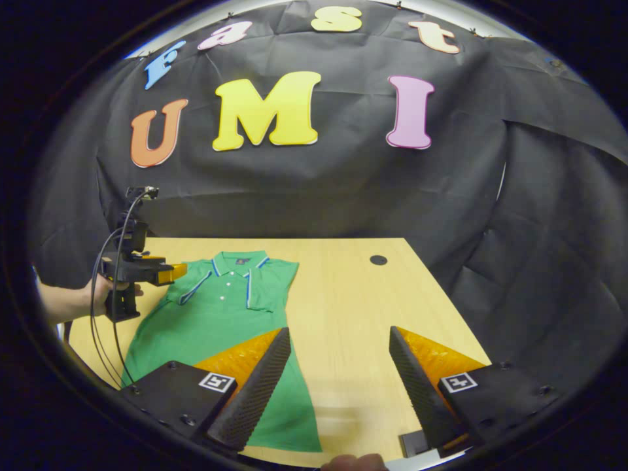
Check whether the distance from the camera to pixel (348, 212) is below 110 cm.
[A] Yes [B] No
A
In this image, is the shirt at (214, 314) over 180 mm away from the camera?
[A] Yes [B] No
A
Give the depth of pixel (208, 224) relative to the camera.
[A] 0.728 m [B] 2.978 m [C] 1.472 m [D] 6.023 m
A
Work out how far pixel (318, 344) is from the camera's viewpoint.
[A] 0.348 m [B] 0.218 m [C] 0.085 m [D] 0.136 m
A
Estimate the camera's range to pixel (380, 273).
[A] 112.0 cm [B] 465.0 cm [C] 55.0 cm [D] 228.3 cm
C
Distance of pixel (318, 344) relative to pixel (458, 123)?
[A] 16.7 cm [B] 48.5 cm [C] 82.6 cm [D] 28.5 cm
C
